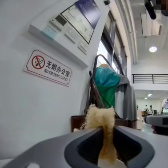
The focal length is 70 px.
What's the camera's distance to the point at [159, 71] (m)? approximately 2.534 metres
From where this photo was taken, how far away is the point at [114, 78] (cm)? approximately 57.2 centimetres
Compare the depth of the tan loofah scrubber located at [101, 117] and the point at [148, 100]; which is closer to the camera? the tan loofah scrubber located at [101, 117]
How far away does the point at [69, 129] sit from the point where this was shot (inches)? approximately 15.1 inches
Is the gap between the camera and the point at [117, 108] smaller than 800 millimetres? yes
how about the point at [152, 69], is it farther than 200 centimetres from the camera yes
